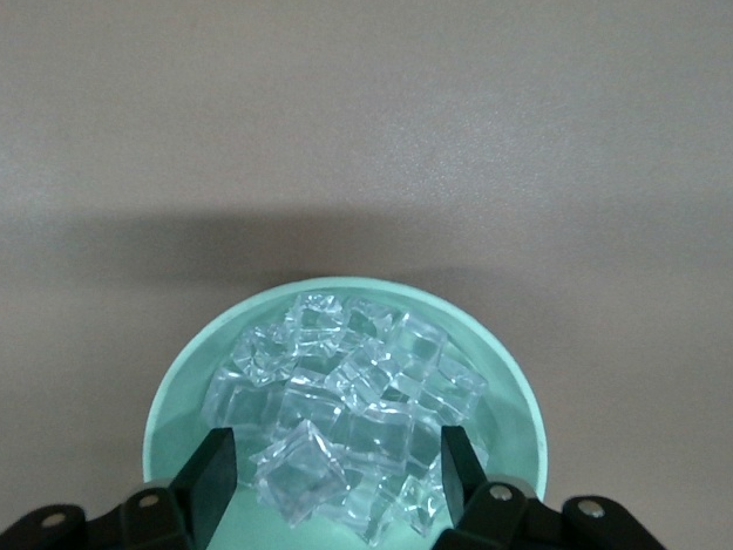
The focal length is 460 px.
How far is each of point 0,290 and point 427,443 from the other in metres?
0.192

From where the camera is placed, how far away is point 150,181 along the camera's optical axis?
0.186 meters

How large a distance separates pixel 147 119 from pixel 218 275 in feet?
0.226

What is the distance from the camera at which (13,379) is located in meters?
0.200

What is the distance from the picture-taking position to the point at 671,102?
182mm

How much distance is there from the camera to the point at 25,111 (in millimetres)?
182

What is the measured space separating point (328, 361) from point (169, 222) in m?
0.089

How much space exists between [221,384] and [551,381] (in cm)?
14.2

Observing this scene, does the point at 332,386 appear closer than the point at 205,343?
No

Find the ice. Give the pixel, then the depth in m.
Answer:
(341, 423), 0.180 m

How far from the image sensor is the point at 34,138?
7.22 inches

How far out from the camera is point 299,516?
0.184m

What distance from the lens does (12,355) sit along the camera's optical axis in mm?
198

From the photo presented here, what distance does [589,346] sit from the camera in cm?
19.9

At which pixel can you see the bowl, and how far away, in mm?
(177, 394), 155 mm

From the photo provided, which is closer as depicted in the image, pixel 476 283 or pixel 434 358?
pixel 434 358

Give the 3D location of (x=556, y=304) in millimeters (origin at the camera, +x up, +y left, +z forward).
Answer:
(-13, -82, 196)

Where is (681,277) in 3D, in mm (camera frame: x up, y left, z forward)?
(-1, -137, 194)

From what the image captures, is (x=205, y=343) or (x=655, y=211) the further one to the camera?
(x=655, y=211)
